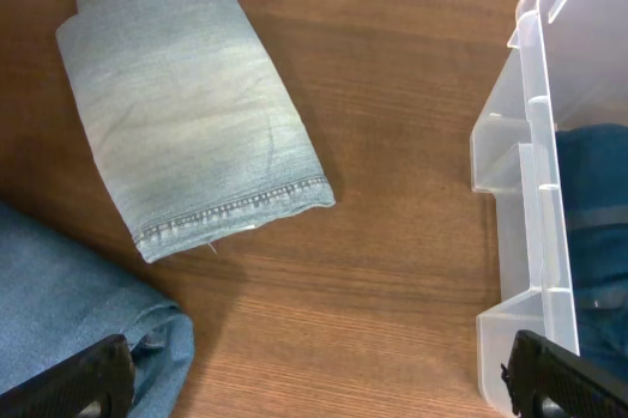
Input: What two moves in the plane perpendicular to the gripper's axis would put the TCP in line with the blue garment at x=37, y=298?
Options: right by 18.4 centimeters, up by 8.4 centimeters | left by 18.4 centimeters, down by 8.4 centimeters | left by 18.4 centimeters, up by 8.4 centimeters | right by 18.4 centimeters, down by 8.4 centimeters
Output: left by 18.4 centimeters, down by 8.4 centimeters
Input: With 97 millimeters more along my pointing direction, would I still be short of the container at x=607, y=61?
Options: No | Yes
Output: Yes
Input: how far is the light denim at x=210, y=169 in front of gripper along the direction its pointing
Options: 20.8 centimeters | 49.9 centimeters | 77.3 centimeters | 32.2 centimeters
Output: 20.8 centimeters
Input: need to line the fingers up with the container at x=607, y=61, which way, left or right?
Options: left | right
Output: right
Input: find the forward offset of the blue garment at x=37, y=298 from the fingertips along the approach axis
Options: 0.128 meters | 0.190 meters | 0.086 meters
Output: 0.128 meters
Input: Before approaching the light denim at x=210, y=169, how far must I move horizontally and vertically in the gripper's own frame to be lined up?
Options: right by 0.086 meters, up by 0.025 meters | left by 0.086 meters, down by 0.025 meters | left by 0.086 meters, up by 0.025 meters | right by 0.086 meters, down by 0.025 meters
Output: left by 0.086 meters, down by 0.025 meters
